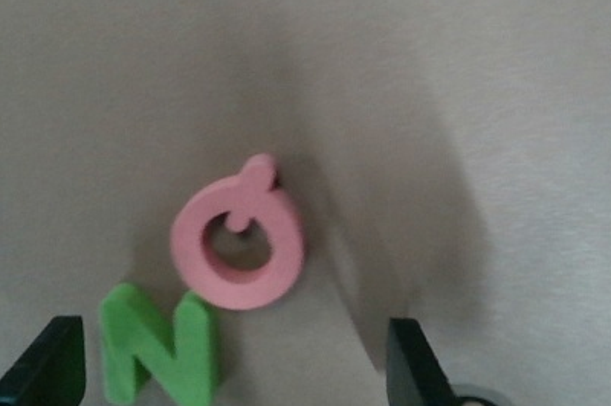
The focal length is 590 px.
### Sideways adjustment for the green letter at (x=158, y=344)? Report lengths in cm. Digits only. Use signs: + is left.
+2

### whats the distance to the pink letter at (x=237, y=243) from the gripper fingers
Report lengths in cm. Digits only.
4

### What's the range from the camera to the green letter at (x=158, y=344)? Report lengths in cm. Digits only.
15

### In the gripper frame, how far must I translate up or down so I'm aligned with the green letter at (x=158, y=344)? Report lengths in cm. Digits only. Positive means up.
+1

